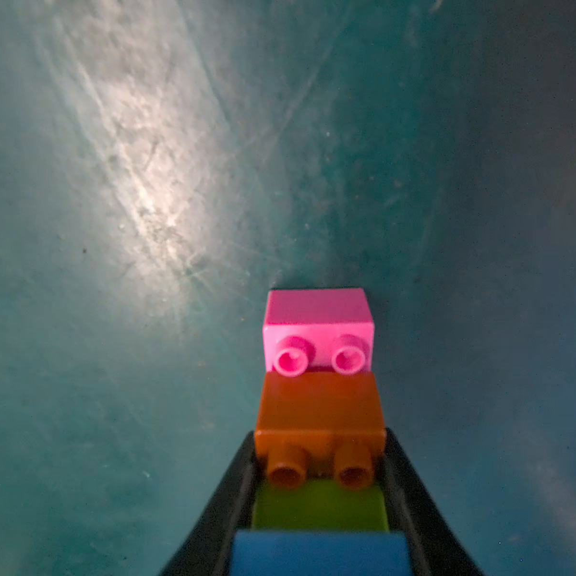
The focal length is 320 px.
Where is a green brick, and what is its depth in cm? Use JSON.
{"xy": [318, 506], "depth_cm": 7.4}
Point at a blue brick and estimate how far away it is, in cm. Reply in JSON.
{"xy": [318, 554], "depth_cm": 5.7}
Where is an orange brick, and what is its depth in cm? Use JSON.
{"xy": [319, 414], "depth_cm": 8.0}
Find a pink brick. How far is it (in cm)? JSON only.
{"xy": [318, 324], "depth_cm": 8.9}
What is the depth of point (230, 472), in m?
0.08
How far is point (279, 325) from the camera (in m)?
0.09
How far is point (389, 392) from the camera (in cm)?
12.8
